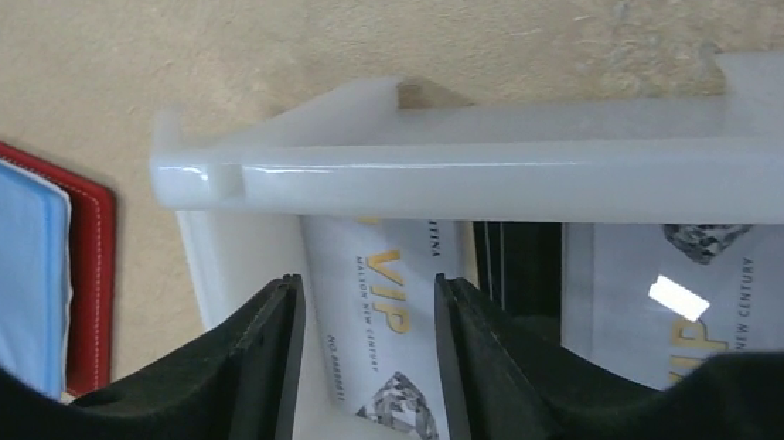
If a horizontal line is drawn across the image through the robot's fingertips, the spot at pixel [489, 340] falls below it.
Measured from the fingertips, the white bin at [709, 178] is 84mm away.
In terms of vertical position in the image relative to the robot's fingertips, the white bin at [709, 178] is further up.
